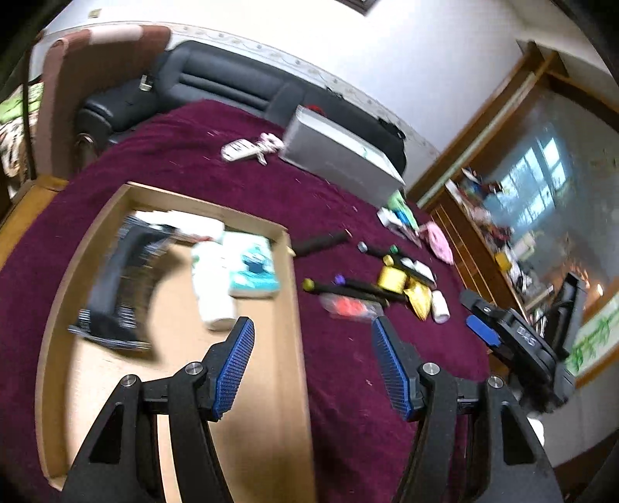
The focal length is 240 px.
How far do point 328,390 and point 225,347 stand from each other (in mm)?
176

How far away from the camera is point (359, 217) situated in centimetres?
49.7

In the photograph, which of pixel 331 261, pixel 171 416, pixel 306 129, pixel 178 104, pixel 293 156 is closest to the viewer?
pixel 171 416

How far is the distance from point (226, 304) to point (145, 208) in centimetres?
15.3

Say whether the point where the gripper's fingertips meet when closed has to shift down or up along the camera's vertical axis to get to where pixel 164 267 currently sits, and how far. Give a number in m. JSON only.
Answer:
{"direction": "up", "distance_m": 0.029}

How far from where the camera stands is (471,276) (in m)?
1.018

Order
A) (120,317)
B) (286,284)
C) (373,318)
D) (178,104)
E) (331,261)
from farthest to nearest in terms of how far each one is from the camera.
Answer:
(178,104) > (331,261) > (373,318) > (286,284) > (120,317)

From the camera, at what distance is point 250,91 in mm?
1094

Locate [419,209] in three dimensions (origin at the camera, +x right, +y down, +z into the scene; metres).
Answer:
(0.401, -0.194, 0.796)

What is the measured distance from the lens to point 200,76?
961 millimetres

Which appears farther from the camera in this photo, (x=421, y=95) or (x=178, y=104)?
(x=421, y=95)

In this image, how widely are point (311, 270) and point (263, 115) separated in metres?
1.254

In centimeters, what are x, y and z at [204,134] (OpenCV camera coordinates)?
(-20.7, -24.7, 38.0)

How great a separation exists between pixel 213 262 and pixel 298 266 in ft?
0.425

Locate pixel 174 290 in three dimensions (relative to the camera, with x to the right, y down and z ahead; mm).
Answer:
(-128, 27, 195)

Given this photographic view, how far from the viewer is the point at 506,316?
0.452 feet

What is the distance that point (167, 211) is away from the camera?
22.7 cm

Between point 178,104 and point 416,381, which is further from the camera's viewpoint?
point 178,104

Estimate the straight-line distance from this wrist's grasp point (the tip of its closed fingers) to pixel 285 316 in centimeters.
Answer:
9.9

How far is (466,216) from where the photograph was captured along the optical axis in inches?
44.97

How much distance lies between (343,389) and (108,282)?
0.245m

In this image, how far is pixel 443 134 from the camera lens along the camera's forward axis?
1.544 m

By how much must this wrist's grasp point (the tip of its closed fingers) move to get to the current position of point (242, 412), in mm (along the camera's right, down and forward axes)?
(-56, 91, 33)

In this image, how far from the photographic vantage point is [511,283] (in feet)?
2.739

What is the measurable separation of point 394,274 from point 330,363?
0.182 metres

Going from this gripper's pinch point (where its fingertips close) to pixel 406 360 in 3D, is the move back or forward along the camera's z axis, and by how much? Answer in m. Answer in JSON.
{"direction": "back", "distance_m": 0.052}
